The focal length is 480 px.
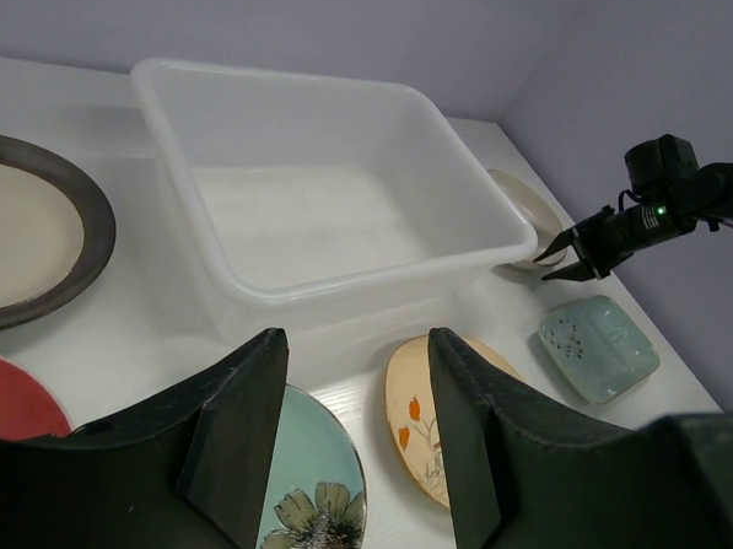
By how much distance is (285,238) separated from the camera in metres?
0.57

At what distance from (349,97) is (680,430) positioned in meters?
0.64

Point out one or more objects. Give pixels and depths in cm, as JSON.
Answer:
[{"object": "red-and-teal plate", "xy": [15, 405], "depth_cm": 33.8}]

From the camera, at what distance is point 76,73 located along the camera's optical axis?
23.91 inches

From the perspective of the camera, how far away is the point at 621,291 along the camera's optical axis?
831mm

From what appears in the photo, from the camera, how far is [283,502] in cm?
38.5

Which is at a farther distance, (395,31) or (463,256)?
(395,31)

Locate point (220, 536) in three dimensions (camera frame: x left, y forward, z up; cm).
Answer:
(2.7, 8.8, -4.9)

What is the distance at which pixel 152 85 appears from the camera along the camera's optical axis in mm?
472

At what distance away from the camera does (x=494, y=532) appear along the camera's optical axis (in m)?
0.07

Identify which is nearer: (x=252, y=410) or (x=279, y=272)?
(x=252, y=410)

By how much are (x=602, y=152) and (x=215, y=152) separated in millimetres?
689

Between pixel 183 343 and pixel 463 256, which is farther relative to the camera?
pixel 463 256

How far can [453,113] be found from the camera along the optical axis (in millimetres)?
986

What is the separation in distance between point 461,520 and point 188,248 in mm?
460

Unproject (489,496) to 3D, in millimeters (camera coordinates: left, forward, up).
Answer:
(-19, 74, -35)

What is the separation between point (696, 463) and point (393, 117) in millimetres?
692

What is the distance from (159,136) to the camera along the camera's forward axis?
1.373ft
